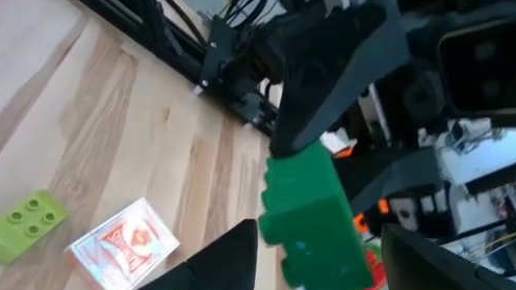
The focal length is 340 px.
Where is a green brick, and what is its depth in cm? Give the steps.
Position in the image: (19, 228)
Opposite edges: (8, 212), (32, 244)
Size in pixels = sqrt((32 - 8)^2 + (244 - 212)^2) = 40 px
Actual size: about 3.1 cm
Depth = focal length * actual size / size in pixels = 340 * 3.1 / 40 = 26.4 cm
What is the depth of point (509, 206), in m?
3.31
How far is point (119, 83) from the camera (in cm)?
42.9
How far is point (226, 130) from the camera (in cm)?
55.5
